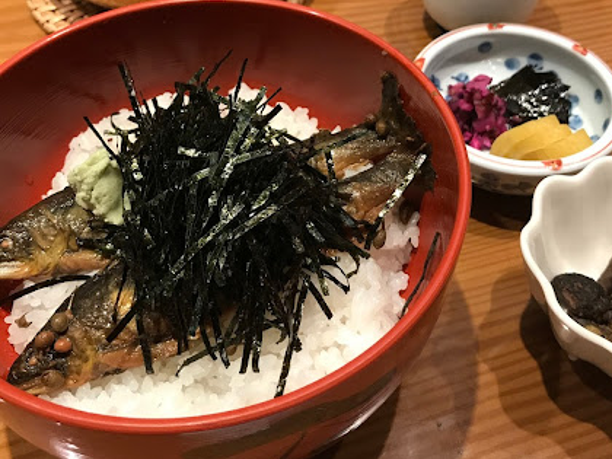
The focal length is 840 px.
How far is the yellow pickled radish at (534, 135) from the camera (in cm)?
38.3
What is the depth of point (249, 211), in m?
0.291
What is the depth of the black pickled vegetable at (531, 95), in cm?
42.1
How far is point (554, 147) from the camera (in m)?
0.377
